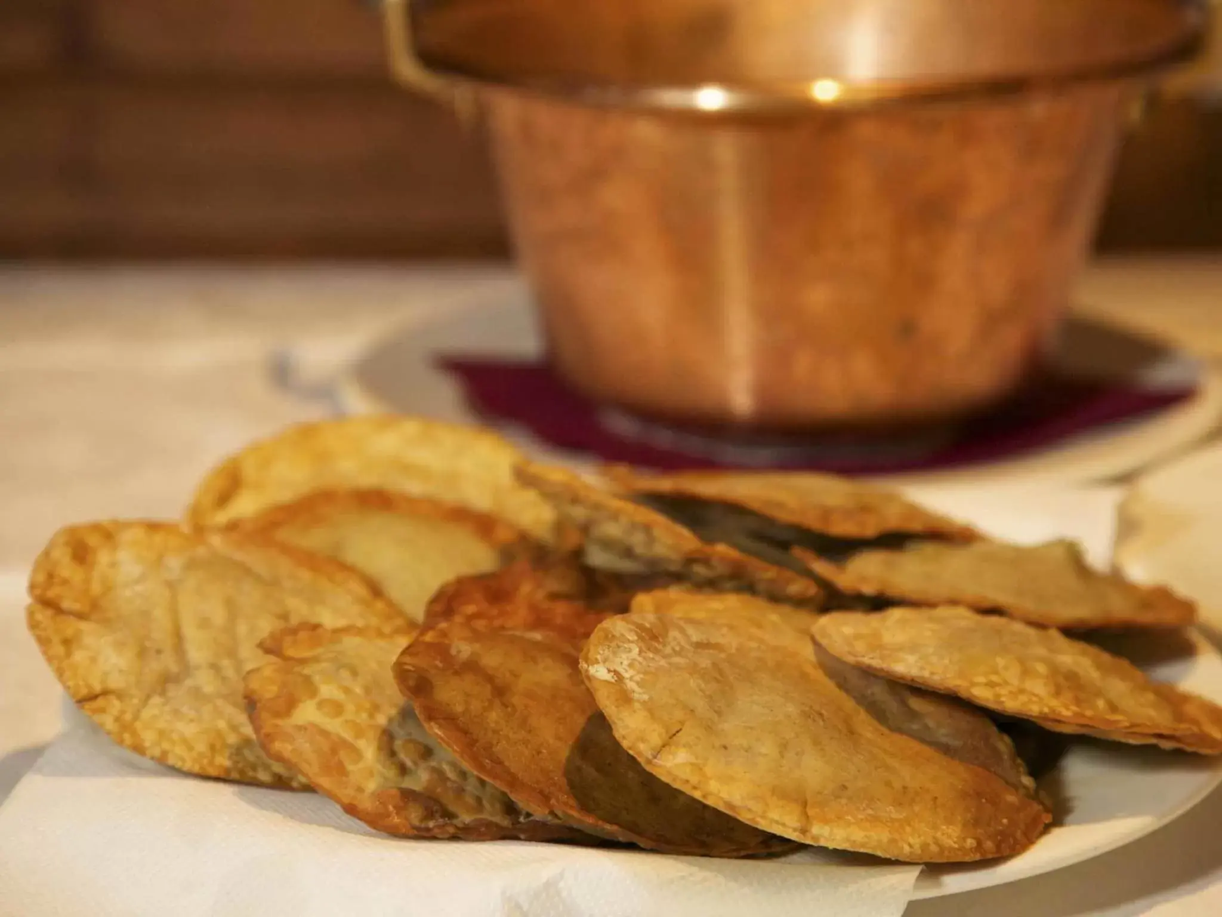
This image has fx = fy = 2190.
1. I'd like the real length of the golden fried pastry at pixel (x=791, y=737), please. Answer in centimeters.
8.6 cm.
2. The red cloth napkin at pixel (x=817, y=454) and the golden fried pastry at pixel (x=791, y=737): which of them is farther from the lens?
The red cloth napkin.
